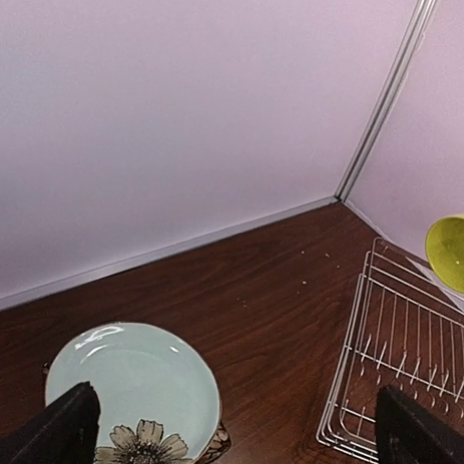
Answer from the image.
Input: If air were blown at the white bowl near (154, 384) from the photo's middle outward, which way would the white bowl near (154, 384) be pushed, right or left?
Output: left
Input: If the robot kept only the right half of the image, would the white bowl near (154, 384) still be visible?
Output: no
